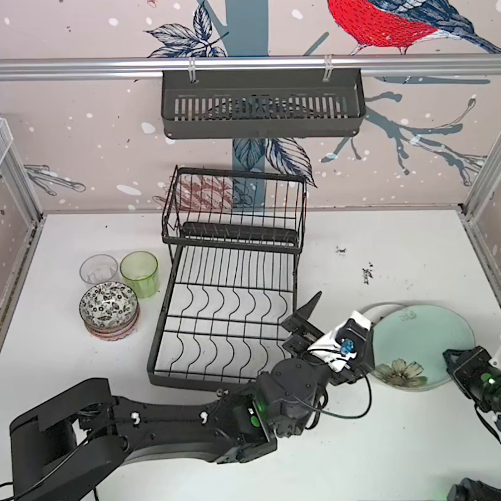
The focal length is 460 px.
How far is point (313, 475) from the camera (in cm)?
84.7
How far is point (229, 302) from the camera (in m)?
1.027
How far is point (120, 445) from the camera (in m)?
0.446
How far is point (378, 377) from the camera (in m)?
0.859
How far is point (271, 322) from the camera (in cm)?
99.2
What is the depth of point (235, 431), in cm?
57.4
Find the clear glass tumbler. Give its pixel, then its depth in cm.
(105, 268), 105.7 cm
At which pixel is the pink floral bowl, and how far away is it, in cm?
(113, 305), 99.1 cm
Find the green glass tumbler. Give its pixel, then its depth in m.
(138, 267), 1.023 m
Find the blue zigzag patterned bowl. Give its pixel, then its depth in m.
(124, 336), 0.950 m
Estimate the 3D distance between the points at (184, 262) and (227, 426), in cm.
56.7
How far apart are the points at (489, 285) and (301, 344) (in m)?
0.678
